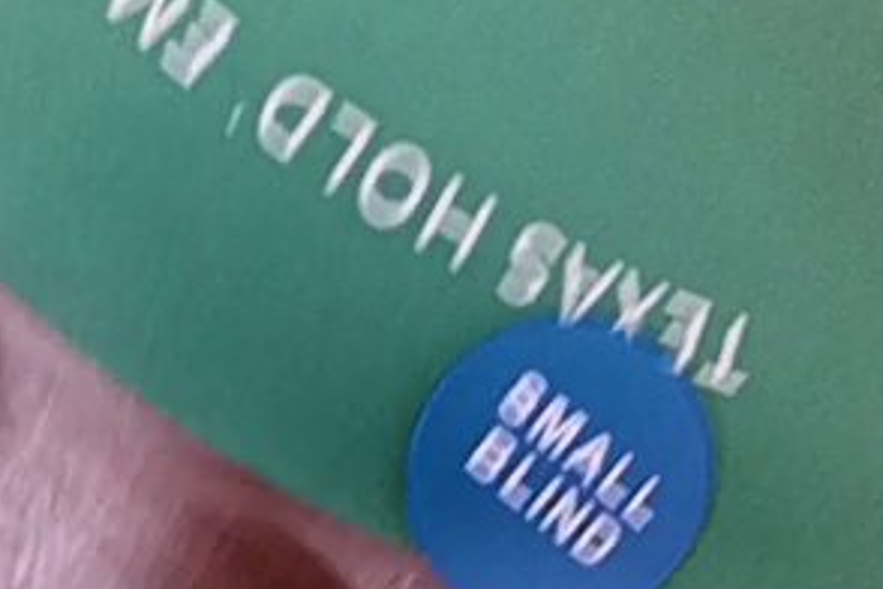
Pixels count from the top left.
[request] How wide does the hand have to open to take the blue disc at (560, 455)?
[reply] 4.8 cm or so.
